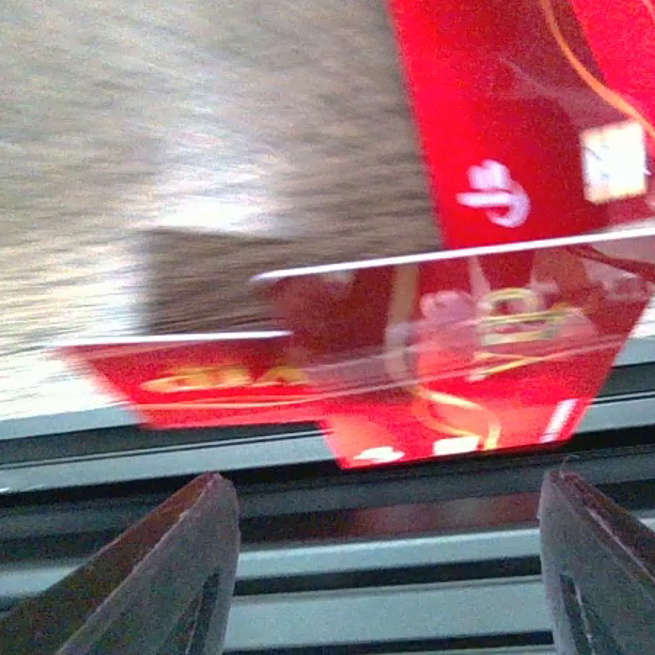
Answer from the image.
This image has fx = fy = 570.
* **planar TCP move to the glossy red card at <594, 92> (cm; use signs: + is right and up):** [3, 6]
